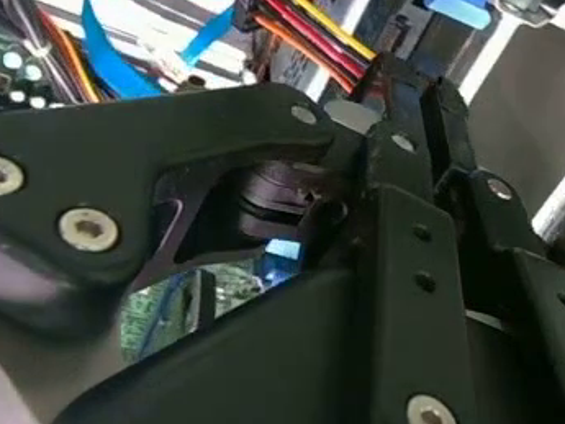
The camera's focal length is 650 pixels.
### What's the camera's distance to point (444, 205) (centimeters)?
12.9 centimeters

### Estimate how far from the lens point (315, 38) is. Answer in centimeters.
15.9 centimeters

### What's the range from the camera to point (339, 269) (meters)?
0.092 meters

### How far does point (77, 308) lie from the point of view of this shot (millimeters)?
73 millimeters

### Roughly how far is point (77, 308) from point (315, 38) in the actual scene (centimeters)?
10.5 centimeters

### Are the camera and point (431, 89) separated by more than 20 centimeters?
no

